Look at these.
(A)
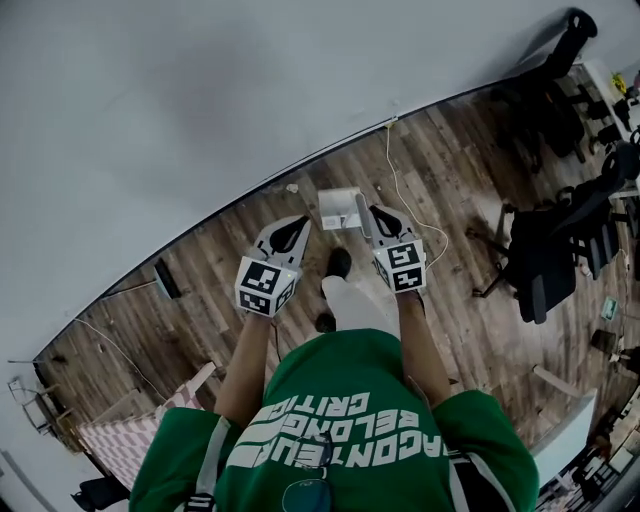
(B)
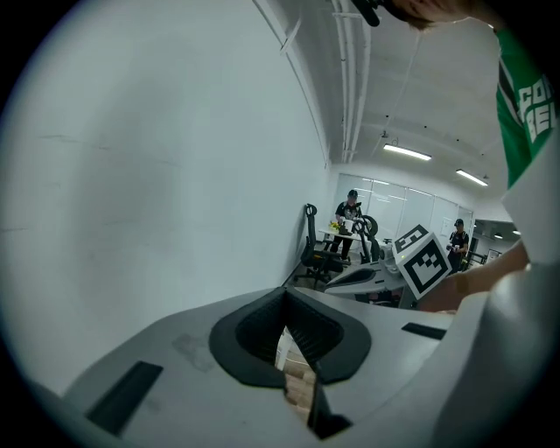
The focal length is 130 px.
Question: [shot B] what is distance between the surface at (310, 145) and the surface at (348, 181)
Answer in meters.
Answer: 2.68

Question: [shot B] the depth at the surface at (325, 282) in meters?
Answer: 1.71

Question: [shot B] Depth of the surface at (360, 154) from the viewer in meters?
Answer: 3.24

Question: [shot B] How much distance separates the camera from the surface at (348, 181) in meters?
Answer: 3.49

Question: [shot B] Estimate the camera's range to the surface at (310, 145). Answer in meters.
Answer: 1.37

